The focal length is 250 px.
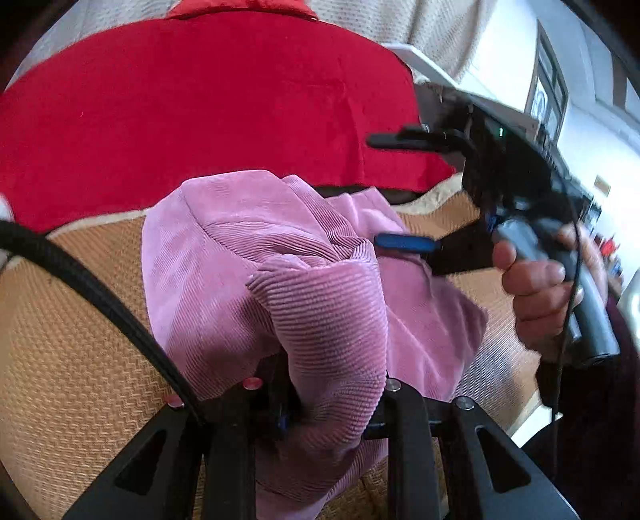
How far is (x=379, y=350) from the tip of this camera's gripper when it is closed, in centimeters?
6.2

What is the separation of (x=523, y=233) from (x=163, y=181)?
492 mm

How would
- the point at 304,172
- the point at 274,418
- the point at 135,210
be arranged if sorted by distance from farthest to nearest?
the point at 304,172 → the point at 135,210 → the point at 274,418

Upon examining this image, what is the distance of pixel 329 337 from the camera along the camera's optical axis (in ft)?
0.22

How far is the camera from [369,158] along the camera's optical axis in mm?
502

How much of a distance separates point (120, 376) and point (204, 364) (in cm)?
12.6

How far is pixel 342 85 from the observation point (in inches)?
17.96

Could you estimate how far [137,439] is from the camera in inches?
1.70

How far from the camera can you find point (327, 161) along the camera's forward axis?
0.46 metres

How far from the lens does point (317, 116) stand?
1.457 feet

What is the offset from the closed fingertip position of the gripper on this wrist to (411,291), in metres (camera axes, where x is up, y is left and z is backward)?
(0.021, -0.075, -0.060)

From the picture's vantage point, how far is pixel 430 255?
195 millimetres

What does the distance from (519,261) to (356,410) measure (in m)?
0.14

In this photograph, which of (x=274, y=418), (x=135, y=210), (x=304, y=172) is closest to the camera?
(x=274, y=418)

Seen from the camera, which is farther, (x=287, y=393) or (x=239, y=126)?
(x=239, y=126)

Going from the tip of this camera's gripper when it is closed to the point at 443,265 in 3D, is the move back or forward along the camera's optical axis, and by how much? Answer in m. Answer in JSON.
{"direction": "forward", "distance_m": 0.057}

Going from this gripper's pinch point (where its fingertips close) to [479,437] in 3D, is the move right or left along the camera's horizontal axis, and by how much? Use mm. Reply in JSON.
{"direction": "right", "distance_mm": 51}

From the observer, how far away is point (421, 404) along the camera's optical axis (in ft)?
0.22

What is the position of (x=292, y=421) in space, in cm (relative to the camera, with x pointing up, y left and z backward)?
(-5.2, 0.9, -7.6)

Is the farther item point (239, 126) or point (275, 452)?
point (239, 126)

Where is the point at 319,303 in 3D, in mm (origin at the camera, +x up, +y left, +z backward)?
(-8, 0, -66)

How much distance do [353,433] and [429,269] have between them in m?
0.17

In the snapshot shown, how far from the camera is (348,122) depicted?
1.547 ft

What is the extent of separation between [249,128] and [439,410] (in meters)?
0.49

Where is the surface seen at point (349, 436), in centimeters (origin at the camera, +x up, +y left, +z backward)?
(-5.2, -1.0, -6.6)

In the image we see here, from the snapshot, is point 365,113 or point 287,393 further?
point 365,113

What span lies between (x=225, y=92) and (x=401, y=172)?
453 mm
